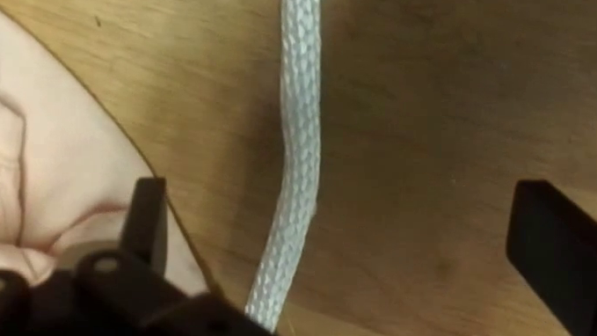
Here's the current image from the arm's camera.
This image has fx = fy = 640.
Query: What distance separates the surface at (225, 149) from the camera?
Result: 22.9 cm.
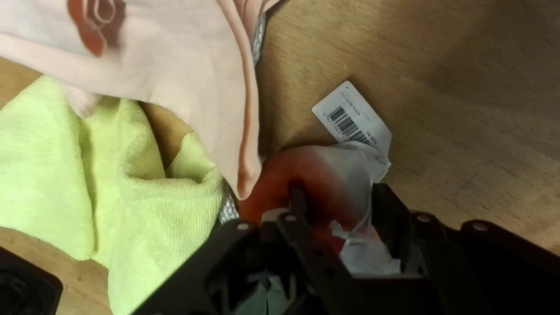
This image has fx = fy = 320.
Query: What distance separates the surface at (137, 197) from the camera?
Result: 19.8 cm.
